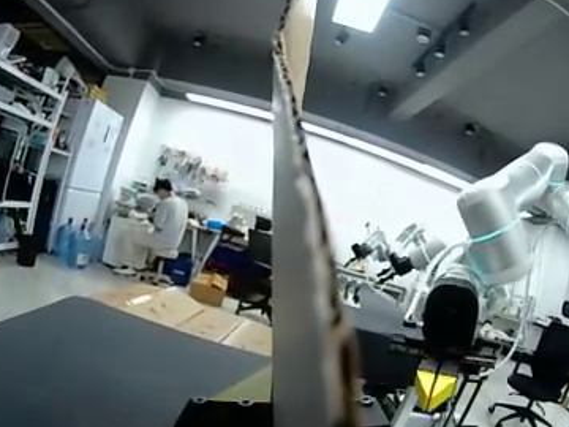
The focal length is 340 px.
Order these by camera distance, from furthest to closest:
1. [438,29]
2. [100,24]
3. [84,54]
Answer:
1. [84,54]
2. [100,24]
3. [438,29]

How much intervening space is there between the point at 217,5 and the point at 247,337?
373.9 centimetres

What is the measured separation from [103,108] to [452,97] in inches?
177.66

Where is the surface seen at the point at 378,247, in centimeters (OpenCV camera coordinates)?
(63.3, 22.1, 217.9)

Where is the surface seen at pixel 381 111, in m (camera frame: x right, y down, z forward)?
(1.410, -1.515, 4.602)

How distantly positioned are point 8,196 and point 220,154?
3.174m

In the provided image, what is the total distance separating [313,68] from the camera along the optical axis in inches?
176.97

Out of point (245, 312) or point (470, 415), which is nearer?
point (470, 415)

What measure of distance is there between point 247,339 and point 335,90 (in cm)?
406.8

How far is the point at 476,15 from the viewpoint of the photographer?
2139mm

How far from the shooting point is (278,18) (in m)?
3.452

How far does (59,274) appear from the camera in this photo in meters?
2.748

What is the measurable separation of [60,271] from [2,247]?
71.1 centimetres

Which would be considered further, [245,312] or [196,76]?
[196,76]

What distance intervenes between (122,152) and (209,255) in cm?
193.1

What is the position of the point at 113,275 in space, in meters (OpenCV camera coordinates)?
(-1.920, 0.661, 3.338)

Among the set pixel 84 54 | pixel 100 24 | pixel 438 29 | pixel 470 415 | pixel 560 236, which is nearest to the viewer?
pixel 470 415

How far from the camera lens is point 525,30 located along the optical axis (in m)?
1.703

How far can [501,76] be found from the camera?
117.00 inches

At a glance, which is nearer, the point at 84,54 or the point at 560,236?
the point at 84,54

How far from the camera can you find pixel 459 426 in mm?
1797

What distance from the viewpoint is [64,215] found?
10.716 feet

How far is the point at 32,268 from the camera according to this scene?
2.578m
